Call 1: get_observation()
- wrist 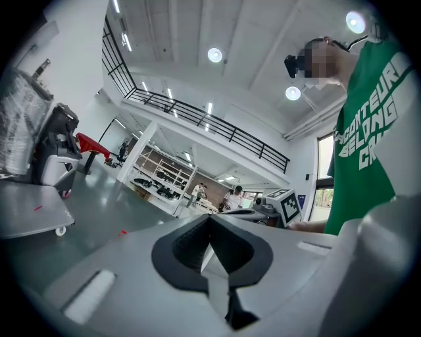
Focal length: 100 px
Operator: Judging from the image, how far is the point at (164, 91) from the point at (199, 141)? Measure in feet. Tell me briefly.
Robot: Straight line: 20.5 feet.
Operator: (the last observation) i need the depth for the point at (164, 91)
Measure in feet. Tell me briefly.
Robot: Looks like 19.2 feet.
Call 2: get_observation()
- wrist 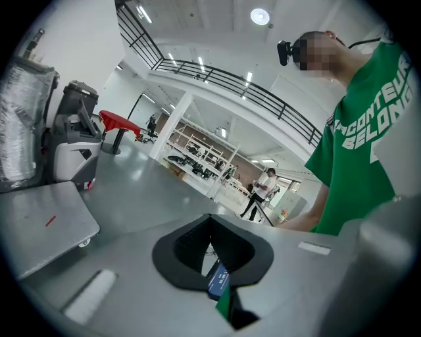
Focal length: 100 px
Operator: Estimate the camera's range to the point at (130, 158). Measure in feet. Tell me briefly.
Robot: 7.1 feet.
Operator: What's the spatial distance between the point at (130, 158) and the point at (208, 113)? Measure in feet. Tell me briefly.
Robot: Approximately 11.9 feet.
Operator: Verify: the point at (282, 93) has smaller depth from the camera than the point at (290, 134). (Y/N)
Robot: N
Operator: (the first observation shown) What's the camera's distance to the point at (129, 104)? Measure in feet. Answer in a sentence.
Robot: I'd say 10.2 feet.
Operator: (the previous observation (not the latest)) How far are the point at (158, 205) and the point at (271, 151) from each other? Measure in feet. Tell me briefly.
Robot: Close to 15.7 feet.
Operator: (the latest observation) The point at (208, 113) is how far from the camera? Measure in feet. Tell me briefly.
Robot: 13.8 feet or so.
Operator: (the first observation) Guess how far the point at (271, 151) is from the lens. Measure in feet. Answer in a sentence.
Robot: That's 12.2 feet.
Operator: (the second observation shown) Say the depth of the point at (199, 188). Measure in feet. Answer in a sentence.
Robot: I'd say 10.4 feet.
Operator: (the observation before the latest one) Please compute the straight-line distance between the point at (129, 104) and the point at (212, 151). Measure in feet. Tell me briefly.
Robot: Around 13.4 feet, point to point.
